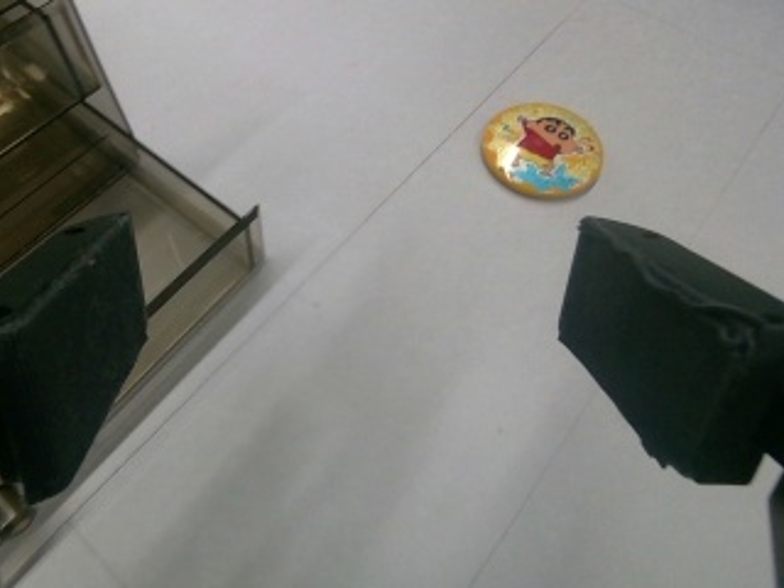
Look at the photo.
Q1. Tell me how wide the round badge at (540,145) is. Give it in inches. Answer in JSON.
A1. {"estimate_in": 1.7}

Q2. Give me the depth of the round badge at (540,145). Give it in inches. Answer in JSON.
A2. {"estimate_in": 7.8}

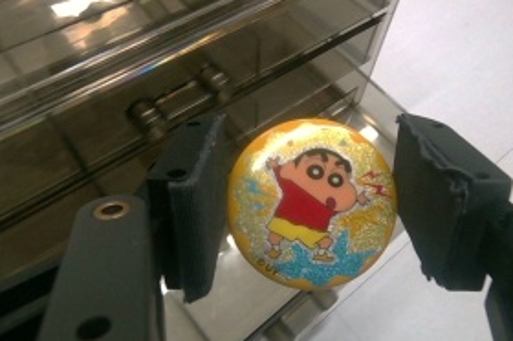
Q3. Give me the depth of the round badge at (312,195). Give it in inches. Answer in JSON.
A3. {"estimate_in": 3.6}

